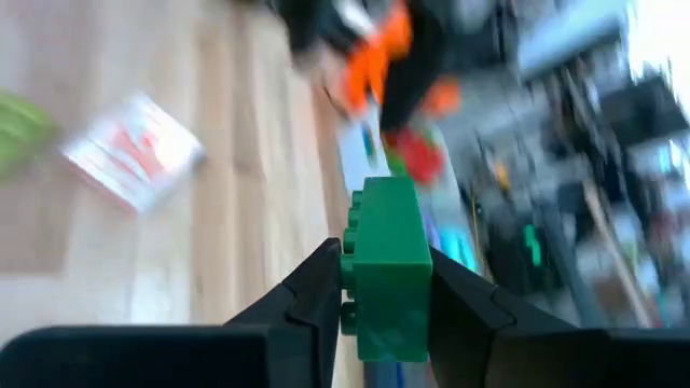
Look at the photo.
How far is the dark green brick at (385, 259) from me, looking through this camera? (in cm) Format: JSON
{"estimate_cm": 8.6}
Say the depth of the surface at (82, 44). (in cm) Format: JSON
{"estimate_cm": 30.9}
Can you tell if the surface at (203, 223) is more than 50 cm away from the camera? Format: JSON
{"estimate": false}
